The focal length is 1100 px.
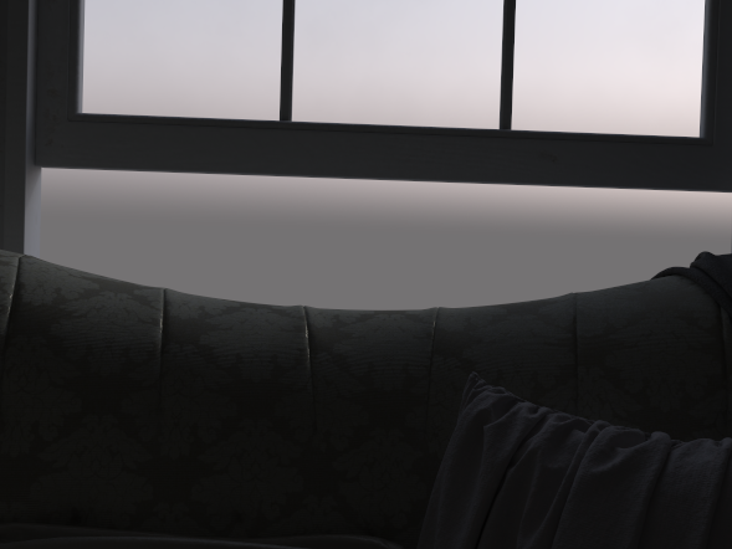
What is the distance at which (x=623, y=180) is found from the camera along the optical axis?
212cm

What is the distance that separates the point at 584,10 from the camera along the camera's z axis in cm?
214

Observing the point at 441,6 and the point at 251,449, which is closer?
the point at 251,449

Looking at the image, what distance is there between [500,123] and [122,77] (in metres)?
0.73

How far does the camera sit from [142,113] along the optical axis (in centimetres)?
215

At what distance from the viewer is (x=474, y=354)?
158 centimetres

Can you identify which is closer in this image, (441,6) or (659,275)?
(659,275)

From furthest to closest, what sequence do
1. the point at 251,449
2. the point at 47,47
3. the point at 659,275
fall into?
the point at 47,47, the point at 659,275, the point at 251,449

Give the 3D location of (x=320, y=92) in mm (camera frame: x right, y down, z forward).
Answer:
(-88, -353, 2145)

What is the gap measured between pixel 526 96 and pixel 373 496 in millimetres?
972

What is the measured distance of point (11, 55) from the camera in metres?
2.07

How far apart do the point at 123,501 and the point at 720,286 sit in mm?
890

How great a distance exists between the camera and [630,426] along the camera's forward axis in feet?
4.87

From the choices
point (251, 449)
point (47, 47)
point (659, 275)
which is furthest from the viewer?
point (47, 47)

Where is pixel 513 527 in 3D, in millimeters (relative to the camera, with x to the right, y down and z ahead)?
(172, 294, 1272)

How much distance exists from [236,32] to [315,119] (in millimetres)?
224

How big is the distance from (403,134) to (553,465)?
989mm

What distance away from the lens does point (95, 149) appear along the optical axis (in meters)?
2.12

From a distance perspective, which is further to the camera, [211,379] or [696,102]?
[696,102]

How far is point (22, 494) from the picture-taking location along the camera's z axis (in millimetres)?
1467

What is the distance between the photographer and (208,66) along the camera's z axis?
2.14 m

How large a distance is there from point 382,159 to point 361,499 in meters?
0.83

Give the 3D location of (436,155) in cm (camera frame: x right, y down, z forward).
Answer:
(14, -23, 212)
